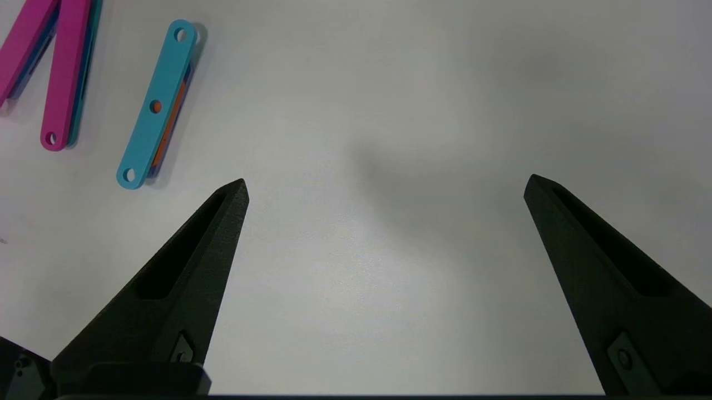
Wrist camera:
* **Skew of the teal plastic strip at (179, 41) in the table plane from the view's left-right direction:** 67°
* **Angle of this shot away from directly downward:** 11°
